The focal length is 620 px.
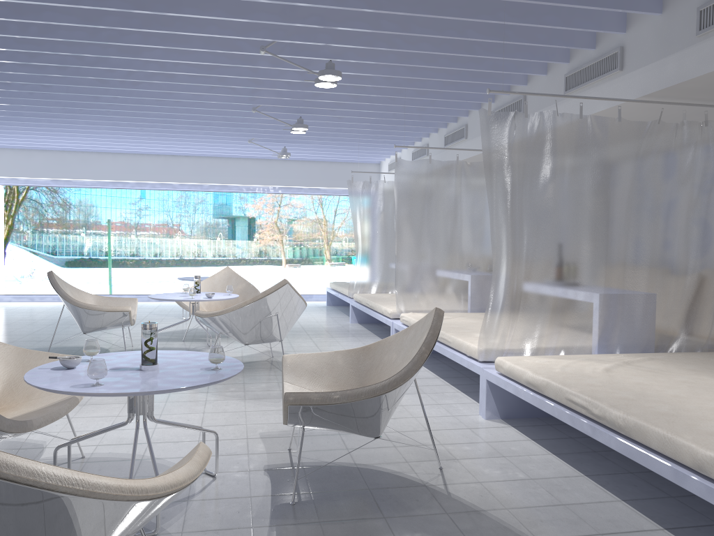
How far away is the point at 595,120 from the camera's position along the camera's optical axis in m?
3.84

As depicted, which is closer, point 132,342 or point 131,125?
point 132,342

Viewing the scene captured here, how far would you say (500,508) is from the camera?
2.47m

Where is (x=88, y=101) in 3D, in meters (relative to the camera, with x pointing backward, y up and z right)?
(-6.37, 1.71, -2.76)

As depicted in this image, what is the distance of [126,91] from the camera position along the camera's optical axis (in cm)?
611

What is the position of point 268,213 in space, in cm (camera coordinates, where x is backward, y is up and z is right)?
(-1237, 108, -178)

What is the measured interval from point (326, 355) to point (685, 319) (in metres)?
2.46

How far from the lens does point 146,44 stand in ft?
14.7

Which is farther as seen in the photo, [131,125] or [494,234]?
[131,125]

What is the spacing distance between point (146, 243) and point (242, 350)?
6.83 meters

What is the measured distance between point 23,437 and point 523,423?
9.06 ft

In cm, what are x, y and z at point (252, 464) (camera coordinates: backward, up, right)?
(-292, -93, -49)

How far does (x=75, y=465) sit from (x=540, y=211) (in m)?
2.89

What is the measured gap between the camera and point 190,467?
1587 millimetres

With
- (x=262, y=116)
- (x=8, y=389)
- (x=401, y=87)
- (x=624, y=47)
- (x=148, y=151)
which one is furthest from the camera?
(x=148, y=151)

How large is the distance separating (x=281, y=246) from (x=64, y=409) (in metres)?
9.77

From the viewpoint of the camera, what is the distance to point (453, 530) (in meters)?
2.28

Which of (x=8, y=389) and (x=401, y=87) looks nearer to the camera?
(x=8, y=389)

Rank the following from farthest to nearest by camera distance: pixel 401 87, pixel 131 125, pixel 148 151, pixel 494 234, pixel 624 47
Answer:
1. pixel 148 151
2. pixel 131 125
3. pixel 401 87
4. pixel 624 47
5. pixel 494 234

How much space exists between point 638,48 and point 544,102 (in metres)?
1.21

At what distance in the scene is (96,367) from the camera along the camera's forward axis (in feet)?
7.08

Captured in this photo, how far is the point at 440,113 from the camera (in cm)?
674

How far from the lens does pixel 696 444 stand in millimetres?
2063
